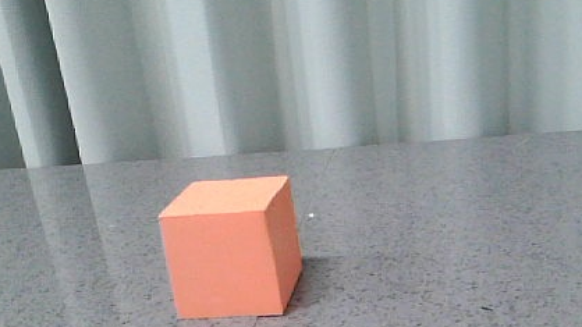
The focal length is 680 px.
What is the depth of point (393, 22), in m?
0.666
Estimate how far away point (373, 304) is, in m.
0.379
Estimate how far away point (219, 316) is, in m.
0.381
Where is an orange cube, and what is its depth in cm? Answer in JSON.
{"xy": [227, 230], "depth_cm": 36.1}
